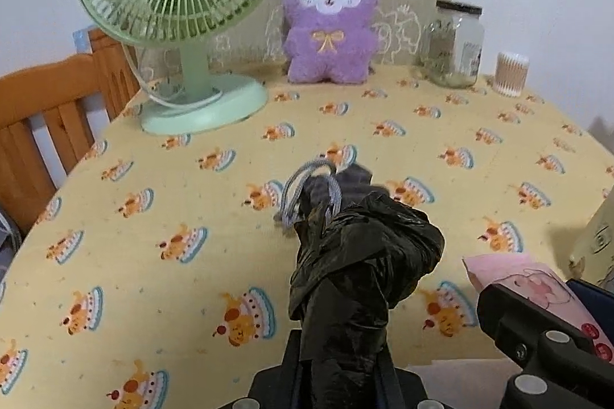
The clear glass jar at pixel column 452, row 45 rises 13 centimeters from the work surface.
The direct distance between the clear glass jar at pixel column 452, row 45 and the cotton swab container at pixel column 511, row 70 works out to 11 centimeters.
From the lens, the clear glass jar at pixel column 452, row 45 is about 44 centimeters away.
